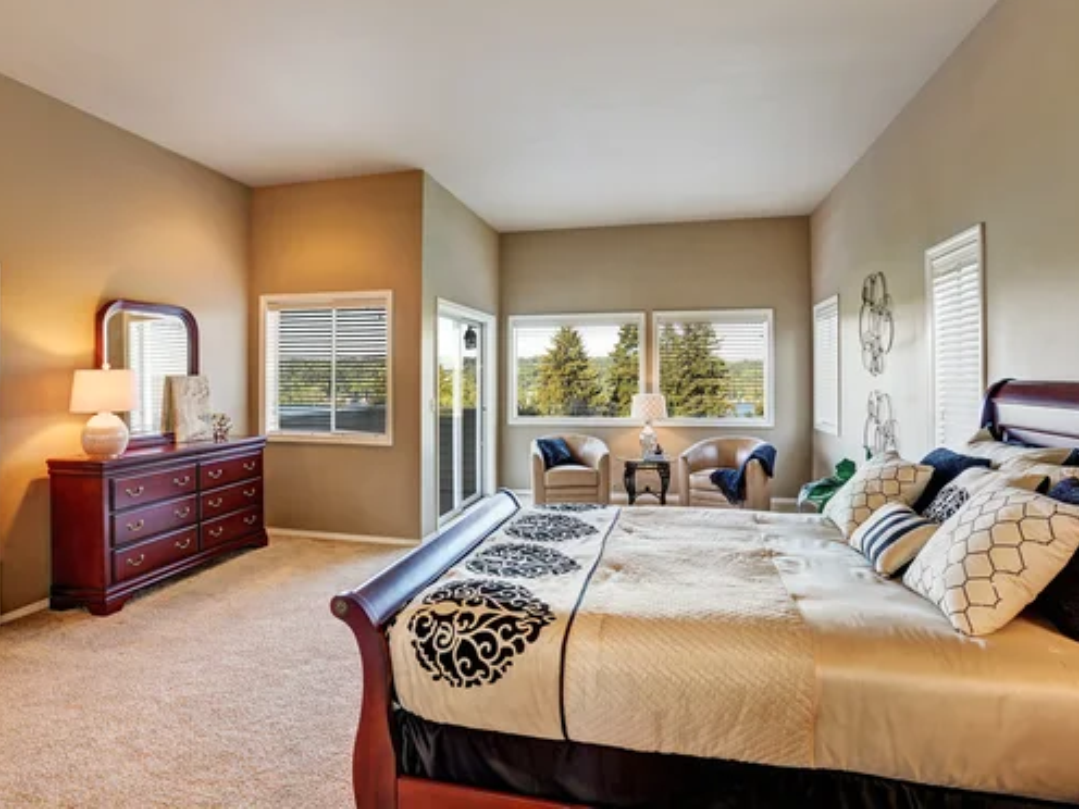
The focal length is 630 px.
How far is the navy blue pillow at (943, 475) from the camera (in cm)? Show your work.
Edge pixels: (914, 510), (990, 460)
Actual size ≈ 37.0 cm
Size in pixels = √((990 − 914)² + (510 − 460)²) = 91 px
Distance = focal length × actual size / size in pixels = 630 × 37.0 / 91 = 256.2 cm
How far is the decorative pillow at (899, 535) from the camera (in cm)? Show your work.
Edge pixels: (925, 516), (872, 569)
Actual size ≈ 26.0 cm
Size in pixels = √((925 − 872)² + (569 − 516)²) = 75 px
Distance = focal length × actual size / size in pixels = 630 × 26.0 / 75 = 218.4 cm
